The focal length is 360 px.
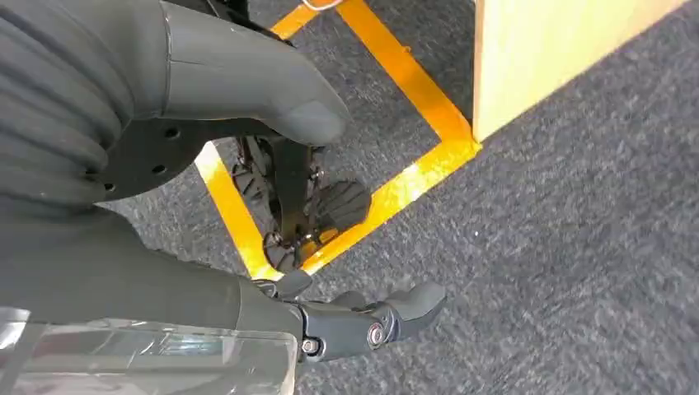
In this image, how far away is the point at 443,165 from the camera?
2.284ft

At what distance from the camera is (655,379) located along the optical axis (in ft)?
1.720

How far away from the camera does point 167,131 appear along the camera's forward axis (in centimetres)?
22.4

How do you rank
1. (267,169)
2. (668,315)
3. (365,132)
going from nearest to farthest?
(267,169) < (668,315) < (365,132)

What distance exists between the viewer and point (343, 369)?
0.645 m

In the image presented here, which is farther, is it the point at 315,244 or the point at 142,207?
the point at 142,207

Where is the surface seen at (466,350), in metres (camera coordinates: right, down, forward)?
(0.199, 0.255, 0.601)

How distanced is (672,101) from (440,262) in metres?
0.491

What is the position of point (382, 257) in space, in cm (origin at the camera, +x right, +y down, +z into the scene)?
(6.4, 11.0, 68.2)

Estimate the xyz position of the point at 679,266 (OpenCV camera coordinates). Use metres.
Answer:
(0.517, 0.104, 0.553)

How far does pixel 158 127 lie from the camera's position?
8.43 inches

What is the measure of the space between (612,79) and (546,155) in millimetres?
189

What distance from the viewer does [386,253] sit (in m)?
0.682

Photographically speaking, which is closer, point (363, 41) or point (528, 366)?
point (528, 366)

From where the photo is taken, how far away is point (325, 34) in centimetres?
86.5

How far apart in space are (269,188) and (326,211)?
25.5 centimetres

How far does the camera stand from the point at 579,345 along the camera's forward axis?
560mm

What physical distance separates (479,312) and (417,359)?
13.4 centimetres

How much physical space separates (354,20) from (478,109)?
445mm

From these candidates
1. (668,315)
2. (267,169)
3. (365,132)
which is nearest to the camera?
(267,169)

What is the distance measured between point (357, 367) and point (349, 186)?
341 mm

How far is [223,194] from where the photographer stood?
0.817m

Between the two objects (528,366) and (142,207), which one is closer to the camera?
(528,366)
